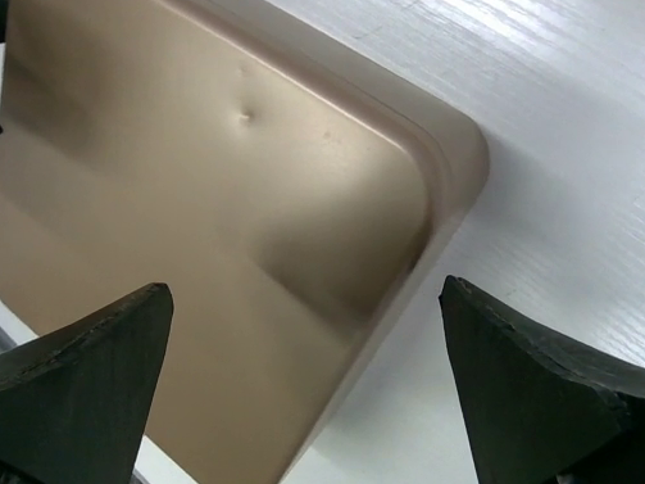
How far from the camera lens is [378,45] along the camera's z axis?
19.6 centimetres

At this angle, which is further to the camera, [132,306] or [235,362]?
[235,362]

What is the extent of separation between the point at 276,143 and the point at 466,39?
0.270ft

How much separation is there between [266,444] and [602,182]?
0.15 metres

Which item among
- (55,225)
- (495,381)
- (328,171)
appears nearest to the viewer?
(495,381)

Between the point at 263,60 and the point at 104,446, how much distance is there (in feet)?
0.36

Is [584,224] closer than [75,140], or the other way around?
[584,224]

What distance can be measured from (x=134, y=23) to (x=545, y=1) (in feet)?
0.45

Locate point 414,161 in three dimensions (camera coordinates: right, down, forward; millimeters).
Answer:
(25, -22, 138)

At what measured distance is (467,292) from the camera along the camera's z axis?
0.13 metres

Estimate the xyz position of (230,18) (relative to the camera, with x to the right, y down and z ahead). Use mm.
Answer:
(-30, -73, 164)

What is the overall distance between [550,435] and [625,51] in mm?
133

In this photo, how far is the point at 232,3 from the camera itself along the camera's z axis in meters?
0.18

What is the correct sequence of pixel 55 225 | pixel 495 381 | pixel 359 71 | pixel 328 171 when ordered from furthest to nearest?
pixel 55 225 > pixel 359 71 > pixel 328 171 > pixel 495 381

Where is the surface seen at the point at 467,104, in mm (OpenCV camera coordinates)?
(54, -51, 186)

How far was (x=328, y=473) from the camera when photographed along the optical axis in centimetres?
28.0

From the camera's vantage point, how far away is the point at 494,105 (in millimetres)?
182

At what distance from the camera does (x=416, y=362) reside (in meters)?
0.23

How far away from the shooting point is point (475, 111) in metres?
0.18

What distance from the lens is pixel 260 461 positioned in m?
0.20

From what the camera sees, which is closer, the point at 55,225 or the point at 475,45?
the point at 475,45

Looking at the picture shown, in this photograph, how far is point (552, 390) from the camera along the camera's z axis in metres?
0.08

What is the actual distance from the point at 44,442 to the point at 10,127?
18.1 centimetres
